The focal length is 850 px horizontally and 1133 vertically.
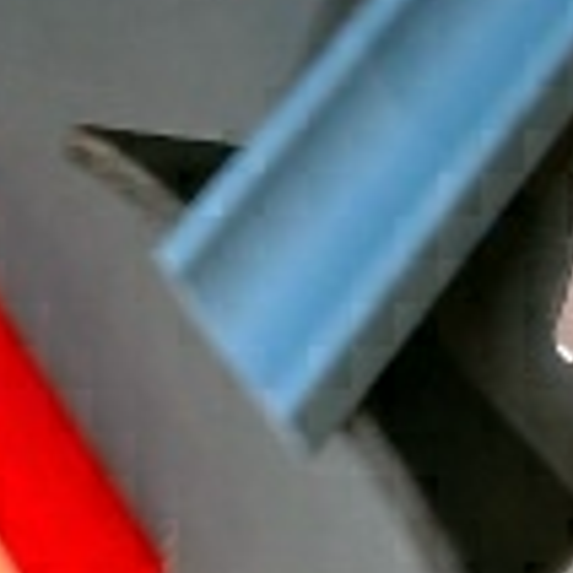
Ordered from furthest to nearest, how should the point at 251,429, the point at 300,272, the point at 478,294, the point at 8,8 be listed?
the point at 8,8 > the point at 251,429 > the point at 478,294 > the point at 300,272

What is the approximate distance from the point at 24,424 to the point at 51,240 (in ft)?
0.165

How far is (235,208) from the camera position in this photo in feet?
0.542

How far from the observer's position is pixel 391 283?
0.153 m

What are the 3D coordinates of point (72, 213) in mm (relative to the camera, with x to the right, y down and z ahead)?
(-74, -19, 301)

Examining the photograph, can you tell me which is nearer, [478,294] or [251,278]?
[251,278]

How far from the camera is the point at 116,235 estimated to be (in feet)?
0.948

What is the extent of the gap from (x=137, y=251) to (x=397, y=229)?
0.145m

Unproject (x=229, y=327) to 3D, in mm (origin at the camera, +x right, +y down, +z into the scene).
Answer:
(-11, 6, 167)

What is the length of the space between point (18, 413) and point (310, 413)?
0.558 ft

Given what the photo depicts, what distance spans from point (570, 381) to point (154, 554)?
0.148 meters

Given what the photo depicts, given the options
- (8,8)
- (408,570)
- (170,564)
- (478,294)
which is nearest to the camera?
(478,294)

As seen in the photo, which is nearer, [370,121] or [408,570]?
[370,121]

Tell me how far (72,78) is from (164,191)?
0.125m

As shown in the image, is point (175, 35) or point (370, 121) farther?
point (175, 35)

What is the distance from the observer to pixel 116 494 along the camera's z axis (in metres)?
0.291

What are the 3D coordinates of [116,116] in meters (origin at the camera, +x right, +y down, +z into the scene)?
(-0.057, -0.043, 0.287)

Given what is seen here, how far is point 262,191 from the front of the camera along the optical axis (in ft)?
0.548

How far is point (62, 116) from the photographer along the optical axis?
303 millimetres

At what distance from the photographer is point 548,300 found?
0.645 feet

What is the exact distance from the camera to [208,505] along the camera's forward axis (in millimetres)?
269

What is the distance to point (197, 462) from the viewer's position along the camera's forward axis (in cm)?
27.2

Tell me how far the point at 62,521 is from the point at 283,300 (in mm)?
136
